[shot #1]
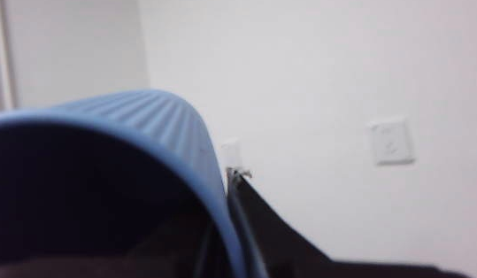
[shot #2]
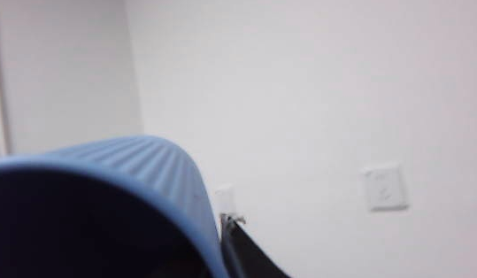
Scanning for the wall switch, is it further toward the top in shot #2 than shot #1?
No.

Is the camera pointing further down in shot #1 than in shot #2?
Yes.

